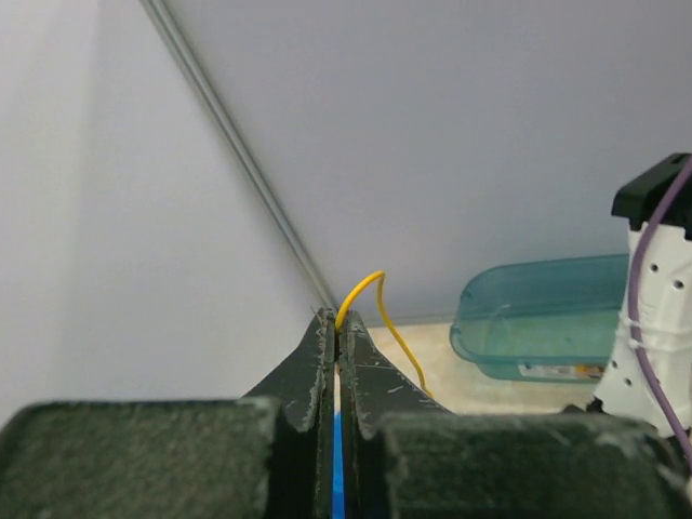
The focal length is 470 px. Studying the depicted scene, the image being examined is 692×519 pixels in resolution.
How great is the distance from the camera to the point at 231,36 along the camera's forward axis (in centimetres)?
84.9

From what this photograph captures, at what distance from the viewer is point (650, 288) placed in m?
0.396

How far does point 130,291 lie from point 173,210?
0.563ft

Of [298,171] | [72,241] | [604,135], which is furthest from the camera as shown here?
[298,171]

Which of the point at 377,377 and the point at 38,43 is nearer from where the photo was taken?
the point at 377,377

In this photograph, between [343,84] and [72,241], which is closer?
[72,241]

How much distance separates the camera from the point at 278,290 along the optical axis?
1061mm

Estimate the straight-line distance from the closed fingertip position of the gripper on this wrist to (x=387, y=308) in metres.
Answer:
1.003

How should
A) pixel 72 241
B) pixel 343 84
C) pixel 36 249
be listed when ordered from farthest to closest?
pixel 343 84 > pixel 72 241 > pixel 36 249

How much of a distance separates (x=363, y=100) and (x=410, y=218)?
0.841ft

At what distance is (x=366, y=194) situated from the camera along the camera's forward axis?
960mm

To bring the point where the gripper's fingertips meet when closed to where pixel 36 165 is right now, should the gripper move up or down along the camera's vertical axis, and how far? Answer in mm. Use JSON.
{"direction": "up", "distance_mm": 151}

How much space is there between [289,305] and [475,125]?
22.22 inches

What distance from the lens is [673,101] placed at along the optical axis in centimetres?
66.9

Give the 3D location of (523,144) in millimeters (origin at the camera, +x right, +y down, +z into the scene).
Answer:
(297, -193, 784)

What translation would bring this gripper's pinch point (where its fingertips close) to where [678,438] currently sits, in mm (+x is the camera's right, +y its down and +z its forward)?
(289, 135, 254)

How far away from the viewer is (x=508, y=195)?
0.848m

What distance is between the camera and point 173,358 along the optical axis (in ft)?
2.625

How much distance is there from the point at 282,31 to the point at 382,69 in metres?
0.189

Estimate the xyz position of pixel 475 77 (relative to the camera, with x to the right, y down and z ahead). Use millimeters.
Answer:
(206, -291, 746)

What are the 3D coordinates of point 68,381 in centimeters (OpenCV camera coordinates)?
(-39.3, 17.2, 64.9)

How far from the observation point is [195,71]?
35.33 inches

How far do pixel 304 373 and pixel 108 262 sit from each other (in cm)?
72.5

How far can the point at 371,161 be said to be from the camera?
0.907 m

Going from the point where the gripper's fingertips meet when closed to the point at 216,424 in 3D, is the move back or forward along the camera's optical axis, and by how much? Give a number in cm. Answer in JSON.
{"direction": "back", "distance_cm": 11.5}

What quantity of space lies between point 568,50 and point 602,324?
464 mm

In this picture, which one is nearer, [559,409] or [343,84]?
[559,409]
